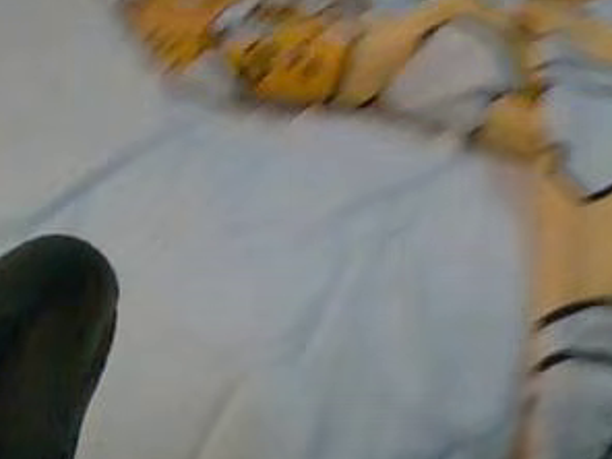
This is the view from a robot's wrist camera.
Estimate the camera's range to the spot at 579,292. A rough figure will do. 454 mm.
Estimate the camera's range to the spot at 486,172. A rough figure will do. 558 mm.
Estimate the camera's range to the spot at 63,199. A rough figure will do. 544 mm.
Estimate the camera's range to the spot at 358,151. A rough figure will do. 596 mm.
Estimate the camera's range to the spot at 335,269. A rough figure will do. 480 mm.
